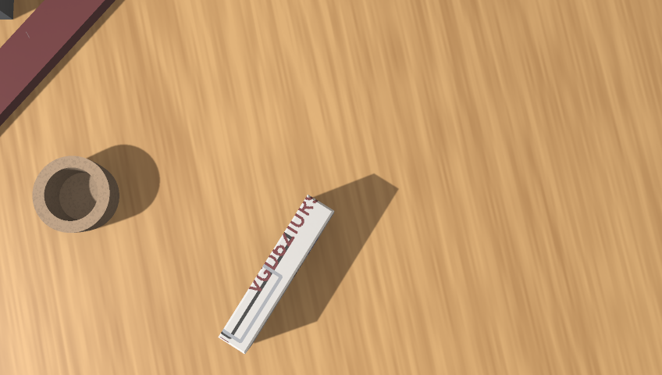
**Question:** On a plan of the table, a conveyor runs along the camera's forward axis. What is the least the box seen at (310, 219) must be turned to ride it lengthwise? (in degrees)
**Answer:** 30

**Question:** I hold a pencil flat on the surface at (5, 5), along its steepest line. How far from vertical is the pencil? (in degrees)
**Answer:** 0

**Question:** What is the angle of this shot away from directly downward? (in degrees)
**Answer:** 5

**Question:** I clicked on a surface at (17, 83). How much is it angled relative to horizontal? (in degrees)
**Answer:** 0

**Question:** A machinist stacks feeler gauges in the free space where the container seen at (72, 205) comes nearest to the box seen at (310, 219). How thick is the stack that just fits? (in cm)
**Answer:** 7

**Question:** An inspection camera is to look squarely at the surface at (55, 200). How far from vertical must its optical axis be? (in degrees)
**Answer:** 86

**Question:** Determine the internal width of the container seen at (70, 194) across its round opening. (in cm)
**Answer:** 2

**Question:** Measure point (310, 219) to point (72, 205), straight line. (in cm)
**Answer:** 11

